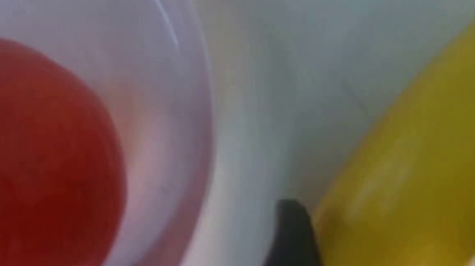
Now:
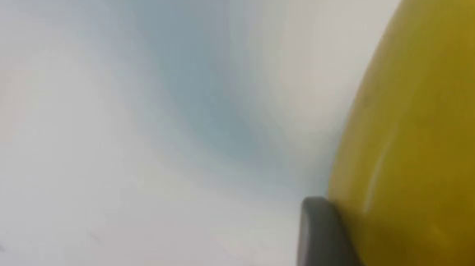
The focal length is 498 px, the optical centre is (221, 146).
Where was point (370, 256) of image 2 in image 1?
on the gripper
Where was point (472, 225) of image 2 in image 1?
moved
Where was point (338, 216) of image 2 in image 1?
on the gripper
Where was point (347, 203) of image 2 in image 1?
moved
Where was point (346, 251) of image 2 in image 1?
on the gripper
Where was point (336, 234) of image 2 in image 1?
on the gripper
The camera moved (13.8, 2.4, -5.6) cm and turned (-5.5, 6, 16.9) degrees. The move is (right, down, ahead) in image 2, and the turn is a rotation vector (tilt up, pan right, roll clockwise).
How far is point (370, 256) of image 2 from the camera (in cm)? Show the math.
Match in image 1: it moves with the camera, so can't triangulate
Depth by eye ~ 10.1 cm
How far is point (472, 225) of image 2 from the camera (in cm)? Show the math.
Match in image 1: it moved, so can't triangulate
Depth by eye ~ 10.1 cm
